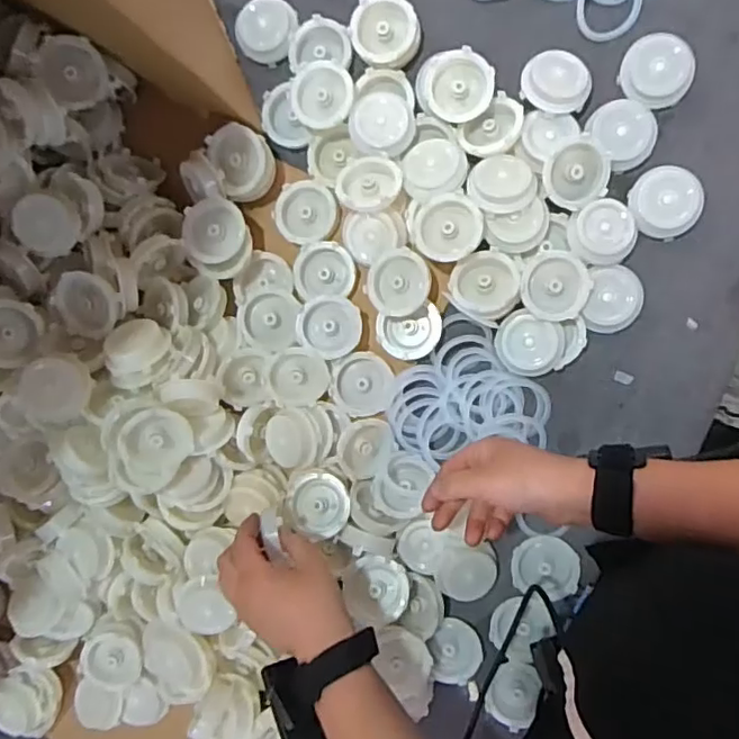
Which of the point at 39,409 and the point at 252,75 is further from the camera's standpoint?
the point at 252,75

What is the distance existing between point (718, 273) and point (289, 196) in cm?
38.6

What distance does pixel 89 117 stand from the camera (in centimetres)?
62.9

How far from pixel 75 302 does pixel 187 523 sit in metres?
0.22

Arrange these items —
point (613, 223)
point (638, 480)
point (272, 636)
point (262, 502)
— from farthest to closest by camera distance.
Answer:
point (262, 502) > point (613, 223) > point (272, 636) > point (638, 480)

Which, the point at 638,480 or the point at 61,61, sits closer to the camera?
the point at 638,480

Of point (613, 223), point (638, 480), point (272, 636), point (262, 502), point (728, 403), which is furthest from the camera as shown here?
point (728, 403)

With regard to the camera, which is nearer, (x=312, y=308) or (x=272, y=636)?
(x=272, y=636)

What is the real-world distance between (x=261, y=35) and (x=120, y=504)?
45.8cm

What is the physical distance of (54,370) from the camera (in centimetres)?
53.5

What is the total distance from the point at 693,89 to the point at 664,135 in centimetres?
4.5

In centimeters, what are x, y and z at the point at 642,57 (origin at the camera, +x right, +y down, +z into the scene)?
(23.0, -26.2, 53.8)

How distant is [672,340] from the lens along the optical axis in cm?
55.5

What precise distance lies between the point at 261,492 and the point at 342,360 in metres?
0.14

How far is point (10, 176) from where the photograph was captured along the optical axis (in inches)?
23.51

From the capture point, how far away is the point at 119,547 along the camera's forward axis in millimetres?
591

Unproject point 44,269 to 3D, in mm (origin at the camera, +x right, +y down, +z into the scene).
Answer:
(-297, -91, 602)

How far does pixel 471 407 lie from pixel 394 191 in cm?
20.2

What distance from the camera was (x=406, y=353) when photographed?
592 mm

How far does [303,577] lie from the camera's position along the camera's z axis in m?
0.49

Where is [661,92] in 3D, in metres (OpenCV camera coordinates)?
(0.247, -0.233, 0.538)

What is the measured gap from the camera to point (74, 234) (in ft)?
1.98

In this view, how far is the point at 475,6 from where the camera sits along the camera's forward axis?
0.58 meters
